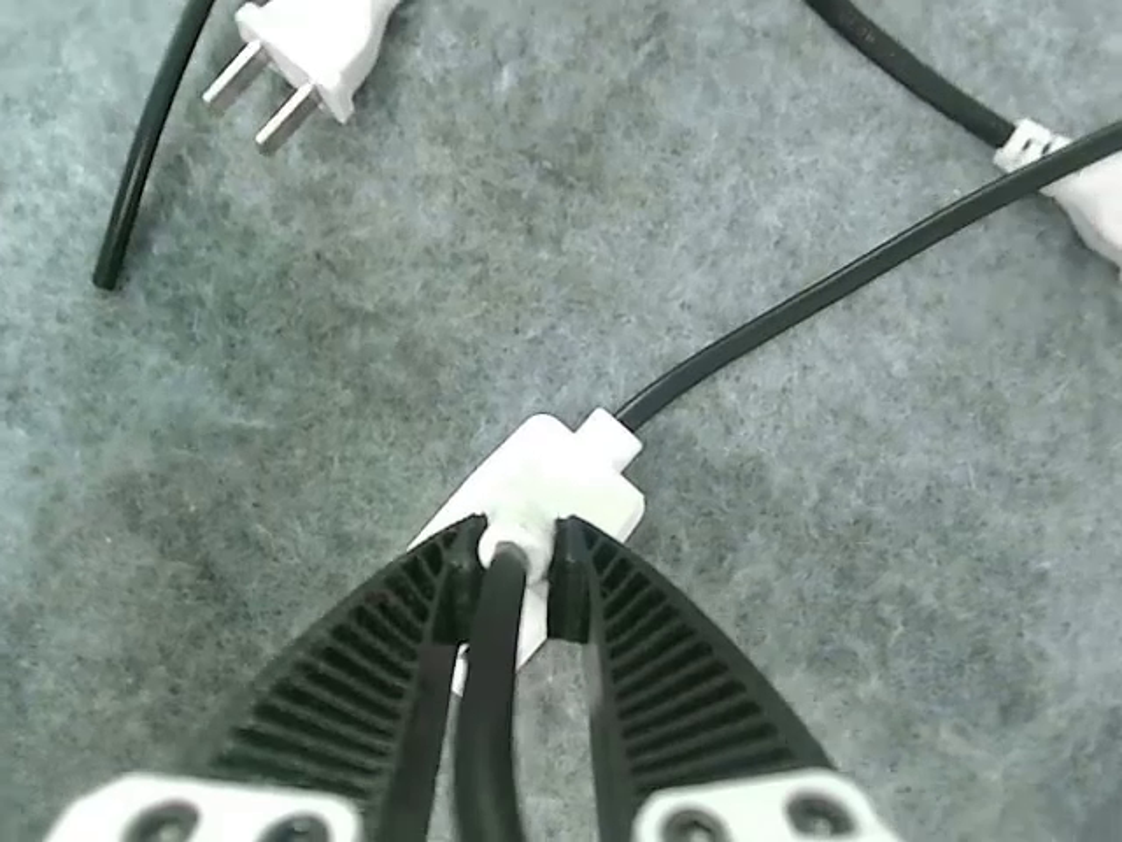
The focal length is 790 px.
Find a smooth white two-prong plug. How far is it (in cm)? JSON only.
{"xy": [321, 42], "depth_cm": 14.7}
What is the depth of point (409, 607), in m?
0.11
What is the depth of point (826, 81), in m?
0.15
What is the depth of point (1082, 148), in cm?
14.7
